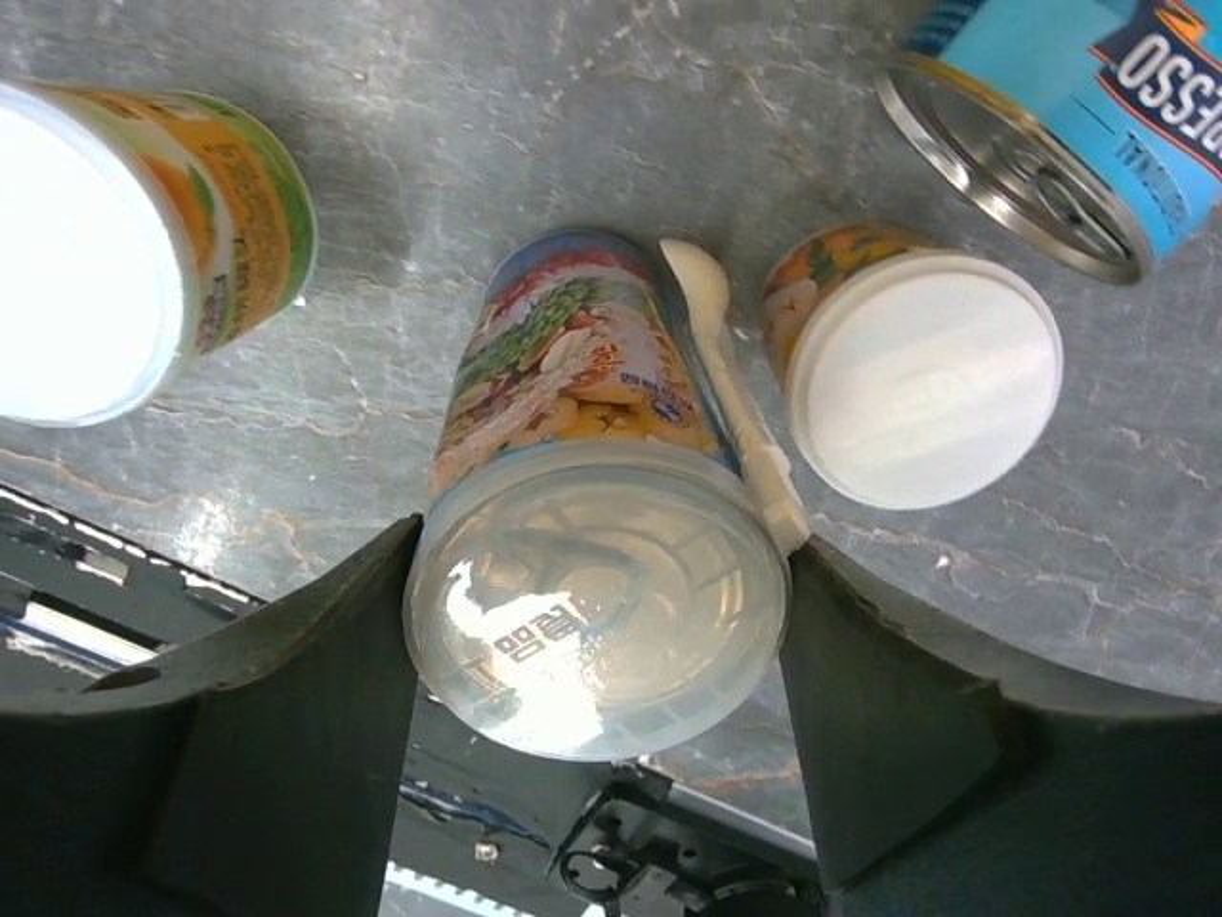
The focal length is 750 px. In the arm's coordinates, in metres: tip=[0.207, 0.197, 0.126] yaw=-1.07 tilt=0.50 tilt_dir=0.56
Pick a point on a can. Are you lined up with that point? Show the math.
Can: pixel (1072, 113)
Spot straight below the gripper: (601, 545)
Offset right in the image: about 0.093 m
Offset up in the image: about 0.081 m
Image right, in the arm's axes = (cos(yaw), sin(yaw)) = (cos(-1.07), sin(-1.07)) = (0.480, -0.877)
Image up, in the arm's axes = (-sin(yaw), cos(yaw)) = (0.877, 0.480)
Move = offset right * image right + offset up * image up = 0.093 * (0.480, -0.877) + 0.081 * (0.877, 0.480) = (0.116, -0.043) m
New position = tip + move = (0.207, 0.197) + (0.116, -0.043) = (0.323, 0.154) m
Distance to move = sqrt(0.116^2 + (-0.043)^2) = 0.124 m
Lined up (within 0.02 m)? 0.124 >= 0.02, so no
